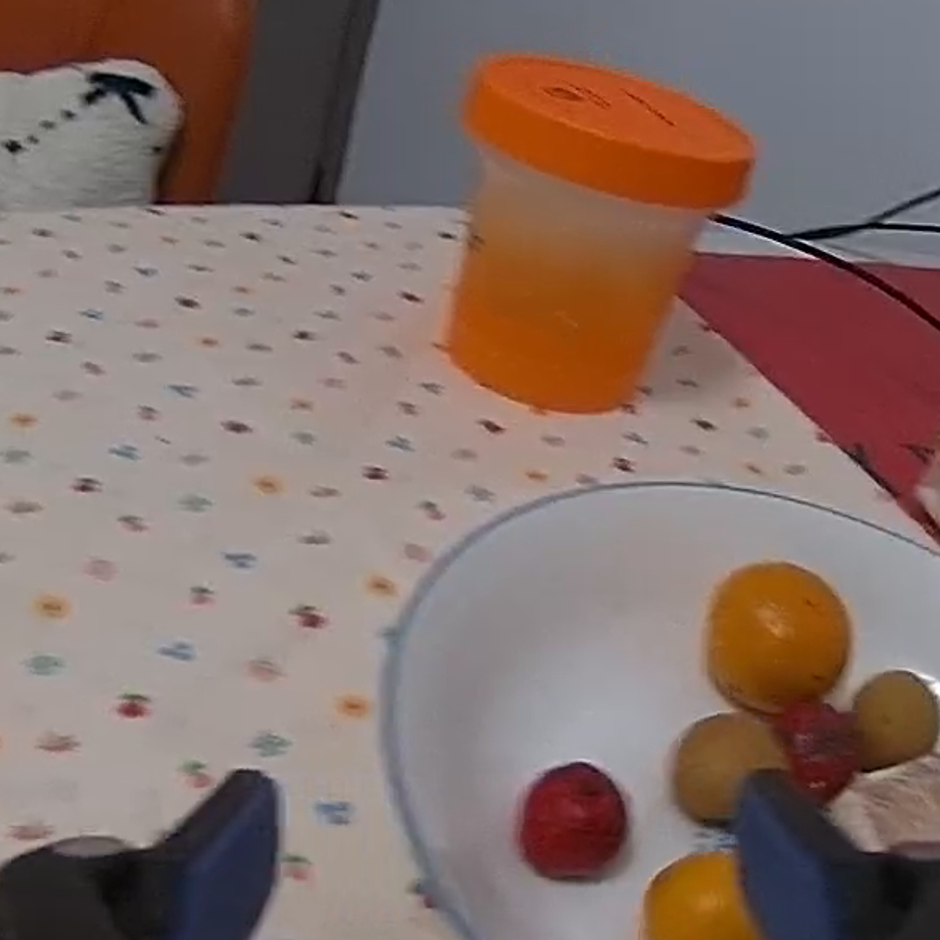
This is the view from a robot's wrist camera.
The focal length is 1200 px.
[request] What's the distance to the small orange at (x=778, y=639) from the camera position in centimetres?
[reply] roughly 29.0 centimetres
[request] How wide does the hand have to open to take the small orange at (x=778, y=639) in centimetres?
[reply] roughly 3.7 centimetres
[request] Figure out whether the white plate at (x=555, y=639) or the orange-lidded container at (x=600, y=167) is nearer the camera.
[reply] the white plate
